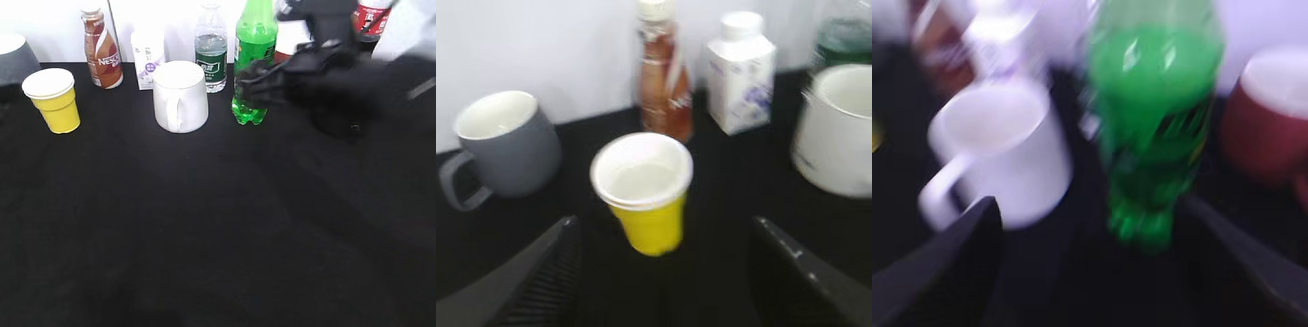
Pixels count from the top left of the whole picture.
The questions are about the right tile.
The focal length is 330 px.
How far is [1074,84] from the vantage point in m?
0.430

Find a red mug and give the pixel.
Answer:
(1271, 112)

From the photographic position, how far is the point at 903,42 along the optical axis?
561mm

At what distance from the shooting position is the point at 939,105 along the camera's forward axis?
0.436 metres

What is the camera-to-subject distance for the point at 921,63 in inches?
20.13

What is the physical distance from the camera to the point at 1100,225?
0.294m

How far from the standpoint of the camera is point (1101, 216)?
300mm

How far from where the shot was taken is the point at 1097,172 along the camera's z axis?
1.090 ft
